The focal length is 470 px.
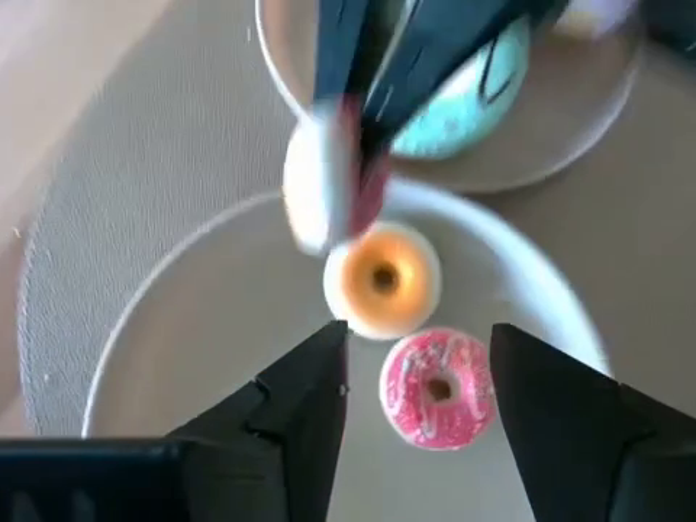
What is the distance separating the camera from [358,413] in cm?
20.5

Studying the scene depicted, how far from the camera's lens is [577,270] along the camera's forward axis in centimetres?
22.5

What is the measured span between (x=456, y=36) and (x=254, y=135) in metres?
0.140

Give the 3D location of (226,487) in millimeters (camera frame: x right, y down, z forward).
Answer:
(-10, 19, 41)

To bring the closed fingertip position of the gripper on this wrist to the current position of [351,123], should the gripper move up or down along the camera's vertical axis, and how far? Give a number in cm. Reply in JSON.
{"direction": "up", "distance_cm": 5.6}

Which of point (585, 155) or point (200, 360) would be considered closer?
point (200, 360)

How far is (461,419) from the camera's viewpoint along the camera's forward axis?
0.624 feet

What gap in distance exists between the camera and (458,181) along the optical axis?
222mm

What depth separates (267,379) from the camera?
75 millimetres

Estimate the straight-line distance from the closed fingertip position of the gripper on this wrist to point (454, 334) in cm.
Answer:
9.4

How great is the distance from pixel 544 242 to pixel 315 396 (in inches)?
7.47

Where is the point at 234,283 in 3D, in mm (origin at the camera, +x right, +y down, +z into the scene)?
(-51, 10, 218)

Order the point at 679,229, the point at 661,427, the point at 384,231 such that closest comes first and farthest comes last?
the point at 661,427 < the point at 384,231 < the point at 679,229

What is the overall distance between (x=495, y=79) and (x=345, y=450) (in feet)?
0.565

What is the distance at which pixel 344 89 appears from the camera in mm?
123

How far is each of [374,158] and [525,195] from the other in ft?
0.425

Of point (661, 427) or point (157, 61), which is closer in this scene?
point (661, 427)

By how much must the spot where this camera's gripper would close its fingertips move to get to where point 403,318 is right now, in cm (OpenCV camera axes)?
(0.5, 0.4, 9.1)

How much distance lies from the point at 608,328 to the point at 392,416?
0.117m

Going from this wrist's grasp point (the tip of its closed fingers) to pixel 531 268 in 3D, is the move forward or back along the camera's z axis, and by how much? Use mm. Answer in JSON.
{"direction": "forward", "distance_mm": 92}

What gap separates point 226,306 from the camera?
21.6 cm

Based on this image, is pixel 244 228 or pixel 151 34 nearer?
pixel 244 228

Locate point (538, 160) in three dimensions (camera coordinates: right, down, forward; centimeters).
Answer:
(9.5, -5.0, 22.8)

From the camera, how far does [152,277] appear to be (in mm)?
215

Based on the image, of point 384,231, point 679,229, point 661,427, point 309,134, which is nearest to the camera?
point 661,427

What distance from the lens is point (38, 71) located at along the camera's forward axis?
0.785 ft
